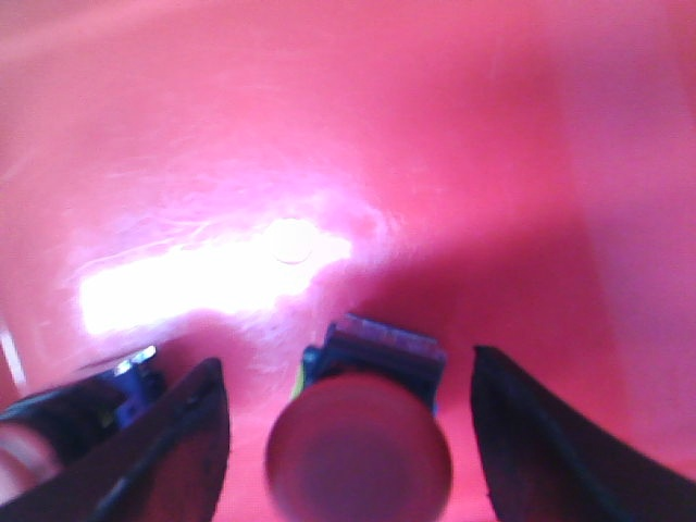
<question>Report the depth value at point (576,293).</question>
<answer>By my estimate, point (576,293) is 6.8 in from the camera.</answer>
<question>Between point (61,426) and point (611,262), which is at greater depth?</question>
<answer>Looking at point (61,426) and point (611,262), the one further back is point (611,262).</answer>
<question>Looking at this photo, what's the depth of point (328,145)?</question>
<answer>The estimated depth of point (328,145) from the camera is 6.9 in.</answer>
<question>What's the camera's distance to point (132,363)?</question>
<answer>Looking through the camera, point (132,363) is about 6.9 in away.</answer>
